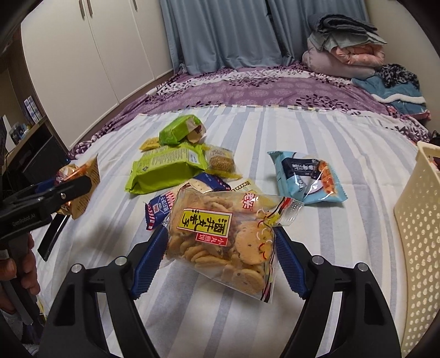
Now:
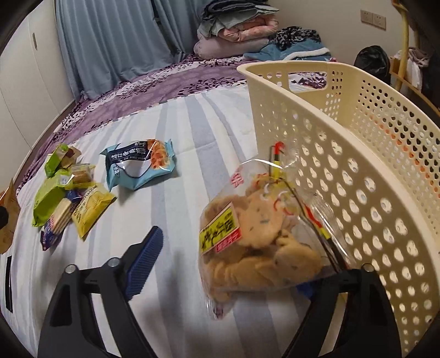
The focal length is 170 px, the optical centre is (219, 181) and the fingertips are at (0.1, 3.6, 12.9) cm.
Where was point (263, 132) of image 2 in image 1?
[407, 200]
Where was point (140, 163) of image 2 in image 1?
[312, 182]
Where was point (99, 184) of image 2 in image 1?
[250, 181]
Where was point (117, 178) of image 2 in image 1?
[298, 192]
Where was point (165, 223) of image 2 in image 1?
[334, 254]
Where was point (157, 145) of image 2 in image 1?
[328, 169]
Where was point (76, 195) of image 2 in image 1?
[219, 183]
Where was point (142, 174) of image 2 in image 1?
[311, 192]
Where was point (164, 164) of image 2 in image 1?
[334, 192]
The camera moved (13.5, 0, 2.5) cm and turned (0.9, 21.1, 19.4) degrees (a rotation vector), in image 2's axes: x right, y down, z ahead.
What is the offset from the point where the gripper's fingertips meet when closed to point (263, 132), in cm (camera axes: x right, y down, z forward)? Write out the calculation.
Match in image 1: (407, 200)
Lens distortion: too large to triangulate
Depth by eye ~ 14.5 cm
Right of the camera ~ 4.0 cm
Down from the camera ~ -4.4 cm
From the fingertips = (right, down, depth) - fingertips = (4.0, -4.4, 14.5) - (0.1, 3.6, 12.9) = (3.9, -8.0, 1.6) cm
Between the fingers? no
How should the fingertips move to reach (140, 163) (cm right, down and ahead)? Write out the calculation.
Match in image 1: (312, 182)
Lens distortion: too large to triangulate
Depth by eye ~ 19.5 cm
Right of the camera ~ -9.9 cm
Down from the camera ~ -2.2 cm
From the fingertips = (right, down, depth) - fingertips = (-9.9, -2.2, 19.5) - (0.1, 3.6, 12.9) = (-10.0, -5.8, 6.6) cm
Between the fingers? no
